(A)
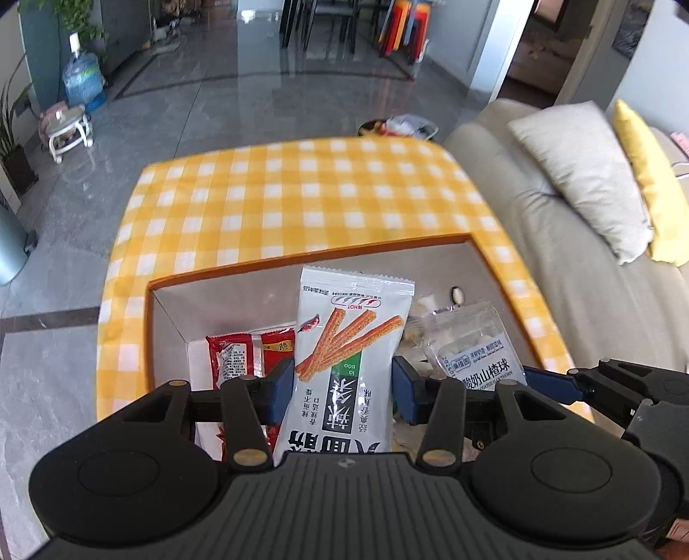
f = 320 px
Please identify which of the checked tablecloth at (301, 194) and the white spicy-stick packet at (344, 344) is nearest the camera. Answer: The white spicy-stick packet.
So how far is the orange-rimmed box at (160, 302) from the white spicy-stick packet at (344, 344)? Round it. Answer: Approximately 7in.
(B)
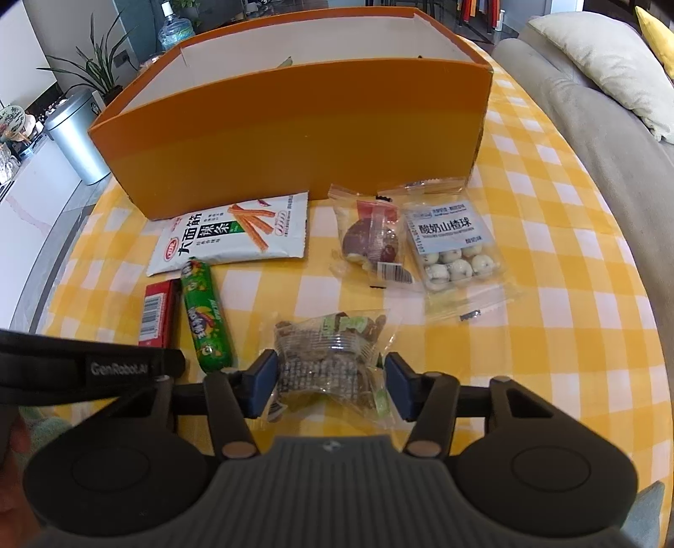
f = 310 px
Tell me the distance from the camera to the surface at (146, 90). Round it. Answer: Approximately 9in.
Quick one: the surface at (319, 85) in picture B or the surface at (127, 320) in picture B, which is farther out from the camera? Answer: The surface at (127, 320) in picture B.
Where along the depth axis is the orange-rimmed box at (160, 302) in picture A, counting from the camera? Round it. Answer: Approximately 9in.
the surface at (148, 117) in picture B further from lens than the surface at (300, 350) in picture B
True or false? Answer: True.
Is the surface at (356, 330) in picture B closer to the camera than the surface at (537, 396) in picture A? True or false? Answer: False.
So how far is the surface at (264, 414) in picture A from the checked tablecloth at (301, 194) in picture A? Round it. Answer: Approximately 16in.
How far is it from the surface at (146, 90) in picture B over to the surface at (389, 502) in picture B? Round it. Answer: Approximately 14in.
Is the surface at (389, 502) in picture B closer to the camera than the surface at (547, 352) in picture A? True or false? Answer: True.
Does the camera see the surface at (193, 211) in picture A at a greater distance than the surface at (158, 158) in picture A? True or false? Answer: False.
